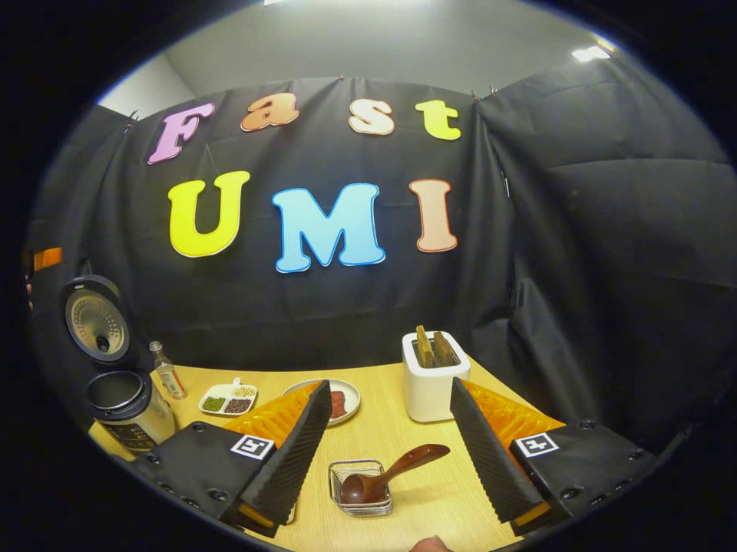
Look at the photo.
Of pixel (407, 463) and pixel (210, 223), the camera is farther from pixel (210, 223).
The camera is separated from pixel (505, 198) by 848 mm.
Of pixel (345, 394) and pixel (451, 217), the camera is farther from pixel (451, 217).
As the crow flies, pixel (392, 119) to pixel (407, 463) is 1140 mm.
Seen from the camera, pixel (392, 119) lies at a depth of 816 mm.
